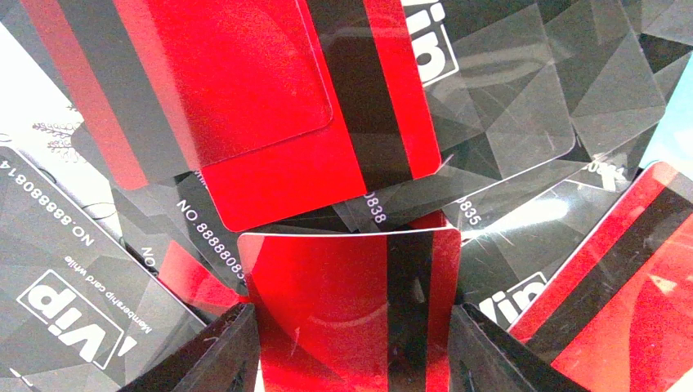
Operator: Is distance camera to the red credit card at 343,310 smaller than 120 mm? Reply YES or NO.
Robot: YES
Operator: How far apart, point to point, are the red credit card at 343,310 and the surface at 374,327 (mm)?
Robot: 9 mm
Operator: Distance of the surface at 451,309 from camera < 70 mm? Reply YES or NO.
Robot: NO
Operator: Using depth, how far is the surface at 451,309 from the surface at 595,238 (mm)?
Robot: 41 mm
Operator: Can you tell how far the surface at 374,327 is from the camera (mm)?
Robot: 92 mm
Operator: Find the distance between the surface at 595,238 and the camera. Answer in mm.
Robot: 90 mm
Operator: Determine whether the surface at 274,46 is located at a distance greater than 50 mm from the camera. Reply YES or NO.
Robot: YES
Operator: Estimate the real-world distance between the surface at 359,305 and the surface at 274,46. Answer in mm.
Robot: 64 mm
